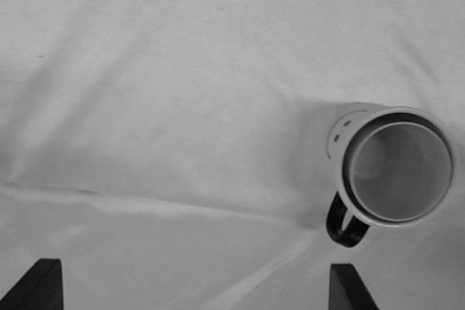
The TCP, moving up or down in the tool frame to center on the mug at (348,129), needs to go 0.031 metres up.
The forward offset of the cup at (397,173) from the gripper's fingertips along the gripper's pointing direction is 0.239 metres.
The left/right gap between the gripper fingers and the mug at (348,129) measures 0.105 metres right.
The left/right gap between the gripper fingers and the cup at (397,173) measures 0.162 metres right.
